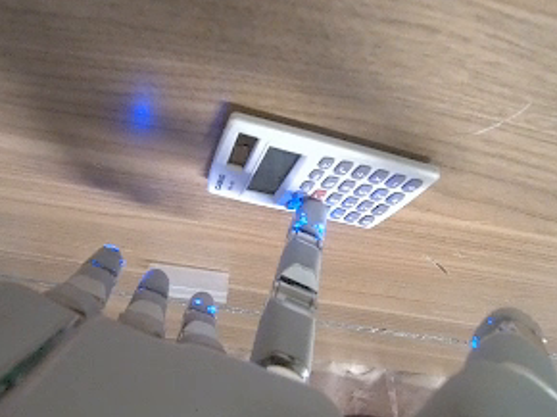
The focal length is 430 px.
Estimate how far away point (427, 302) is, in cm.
34.1
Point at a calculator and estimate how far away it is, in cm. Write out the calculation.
Pixel: (283, 162)
Edge pixels: (216, 150), (412, 200)
Apparent size = sqrt((412 - 216)^2 + (200 - 150)^2) = 202 px
Actual size: about 8.3 cm
Distance from the camera = focal length * actual size / apparent size = 430 * 8.3 / 202 = 17.7 cm
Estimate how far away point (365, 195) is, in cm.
17.7
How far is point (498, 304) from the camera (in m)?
0.326
